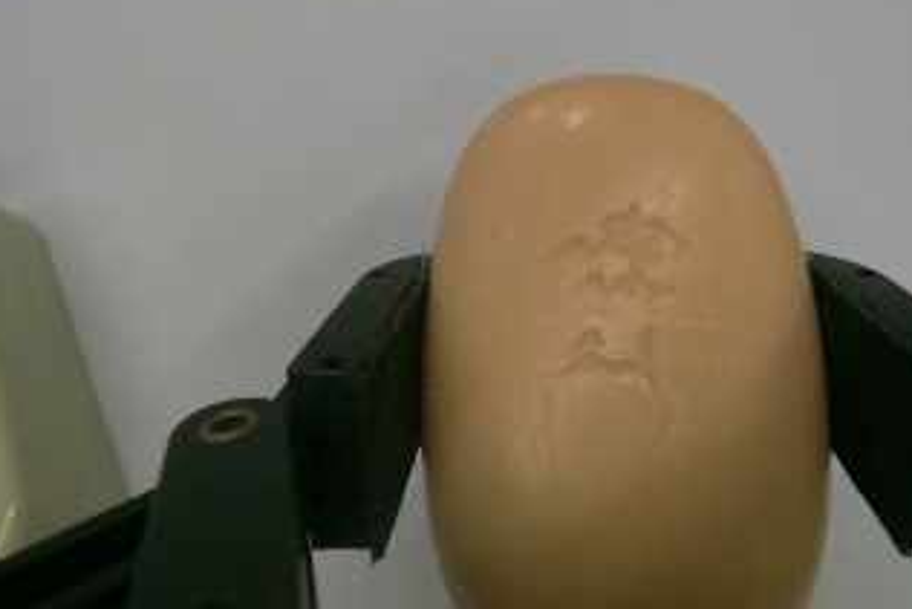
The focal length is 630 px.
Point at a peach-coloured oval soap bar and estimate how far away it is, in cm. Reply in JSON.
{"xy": [627, 422], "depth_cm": 7.2}
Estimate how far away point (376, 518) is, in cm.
7.2
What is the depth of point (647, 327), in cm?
7.6
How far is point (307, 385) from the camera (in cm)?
6.6
